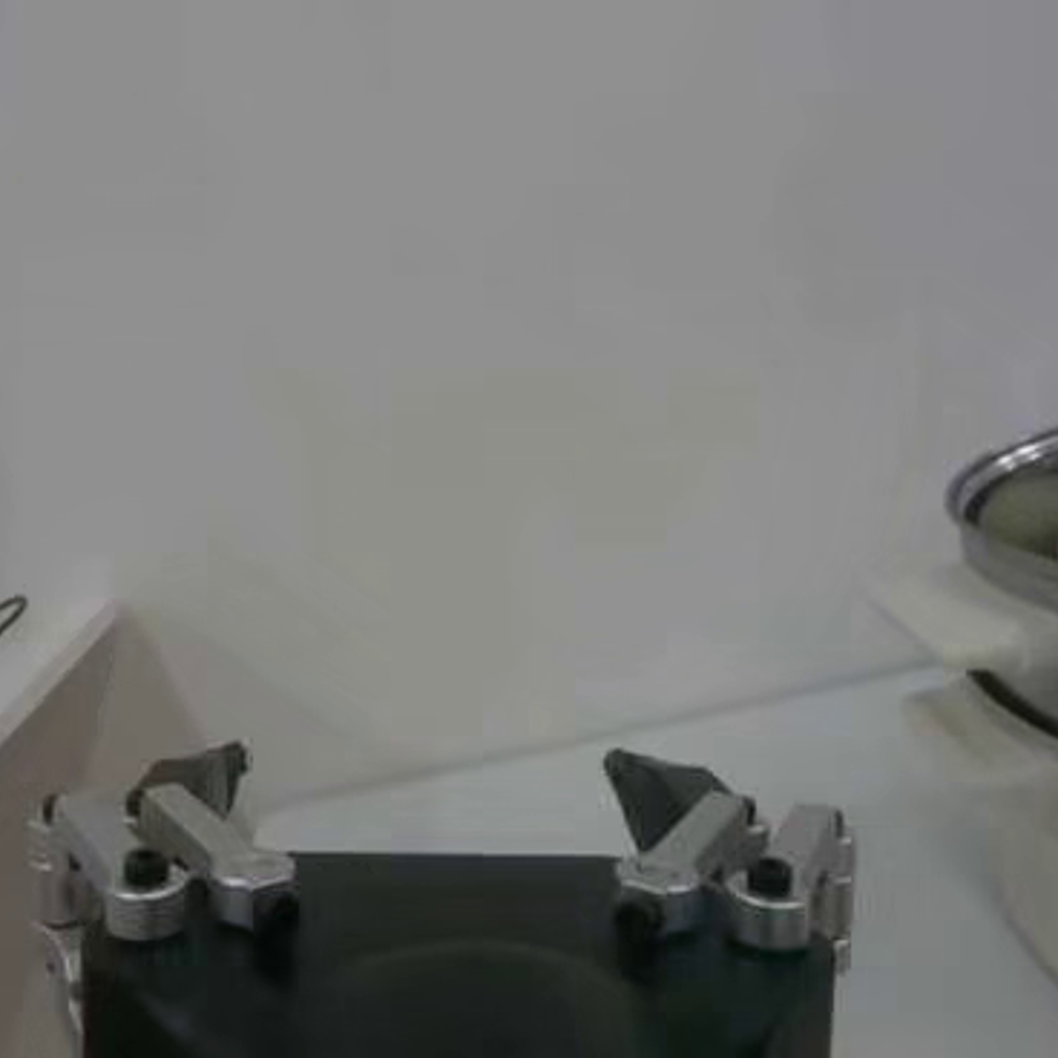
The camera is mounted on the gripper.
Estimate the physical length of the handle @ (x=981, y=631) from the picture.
8.0 cm
